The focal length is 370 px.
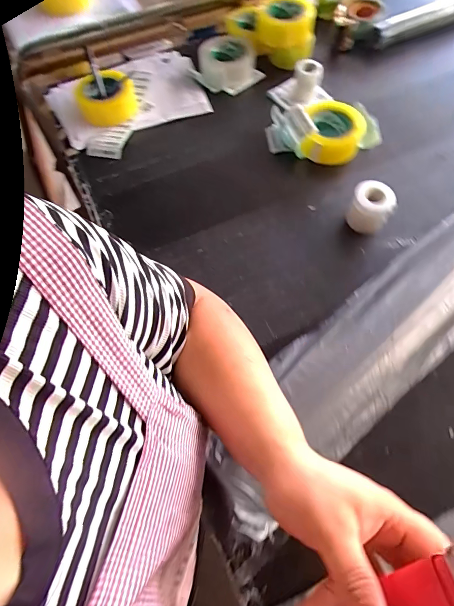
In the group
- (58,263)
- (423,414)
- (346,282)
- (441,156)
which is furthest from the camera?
(441,156)

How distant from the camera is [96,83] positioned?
2.625ft

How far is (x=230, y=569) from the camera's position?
18.30 inches

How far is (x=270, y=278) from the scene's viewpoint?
2.087 ft

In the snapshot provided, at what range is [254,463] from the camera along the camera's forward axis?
12.19 inches

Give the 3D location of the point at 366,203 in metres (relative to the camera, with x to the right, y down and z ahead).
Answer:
(0.236, -0.167, 0.624)

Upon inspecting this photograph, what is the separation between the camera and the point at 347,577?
230mm

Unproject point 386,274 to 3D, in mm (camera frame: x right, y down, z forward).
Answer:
(257, -45, 596)

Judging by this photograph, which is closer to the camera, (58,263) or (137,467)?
(58,263)

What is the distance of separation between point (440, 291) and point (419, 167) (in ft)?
1.144

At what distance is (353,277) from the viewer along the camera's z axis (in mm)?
616

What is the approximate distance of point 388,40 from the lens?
36.44 inches

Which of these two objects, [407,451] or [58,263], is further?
[407,451]

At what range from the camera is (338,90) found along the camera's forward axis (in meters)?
0.953

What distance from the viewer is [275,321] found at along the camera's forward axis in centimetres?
59.4

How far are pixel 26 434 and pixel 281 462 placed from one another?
180 millimetres

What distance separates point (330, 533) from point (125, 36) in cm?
105.3

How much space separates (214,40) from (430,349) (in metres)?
0.814

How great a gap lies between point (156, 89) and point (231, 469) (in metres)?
0.830

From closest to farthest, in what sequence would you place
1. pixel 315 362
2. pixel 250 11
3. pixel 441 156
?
1. pixel 315 362
2. pixel 441 156
3. pixel 250 11

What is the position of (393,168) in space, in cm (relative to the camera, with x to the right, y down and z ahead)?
(32.3, -26.0, 71.7)

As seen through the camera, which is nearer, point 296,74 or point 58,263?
point 58,263

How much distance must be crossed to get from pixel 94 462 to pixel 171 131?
73.2 cm
